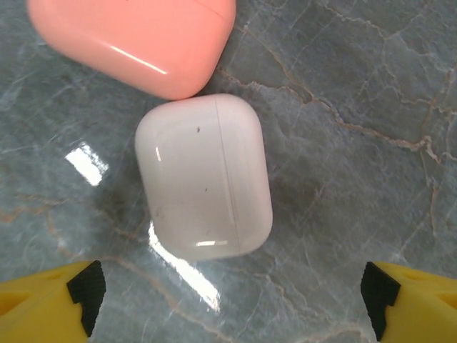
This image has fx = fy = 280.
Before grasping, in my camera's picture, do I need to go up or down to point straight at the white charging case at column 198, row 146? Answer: up
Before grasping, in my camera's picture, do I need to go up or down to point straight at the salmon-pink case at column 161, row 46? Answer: up
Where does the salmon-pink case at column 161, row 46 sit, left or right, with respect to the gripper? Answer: left
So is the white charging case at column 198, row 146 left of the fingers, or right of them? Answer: left
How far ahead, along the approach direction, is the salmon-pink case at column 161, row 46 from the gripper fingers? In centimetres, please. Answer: 2.5cm
